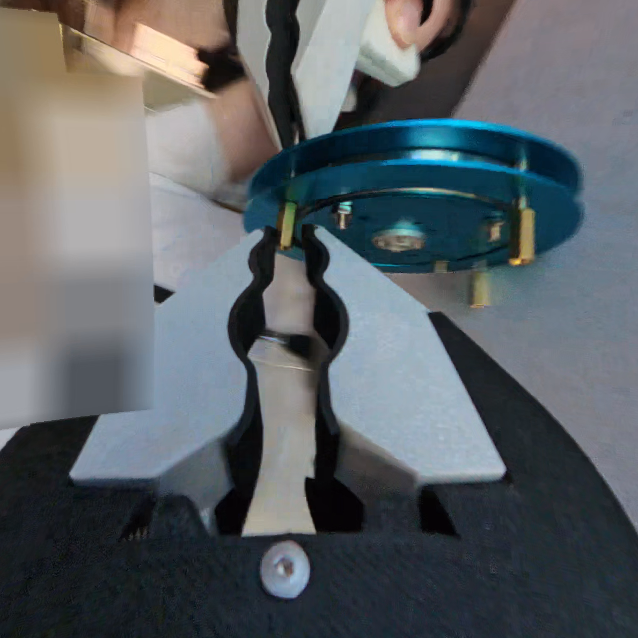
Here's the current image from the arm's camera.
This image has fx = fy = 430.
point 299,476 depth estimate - 14 inches
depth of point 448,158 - 5 inches
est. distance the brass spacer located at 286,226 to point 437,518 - 4 inches
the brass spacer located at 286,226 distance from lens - 5 inches
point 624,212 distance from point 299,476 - 11 inches
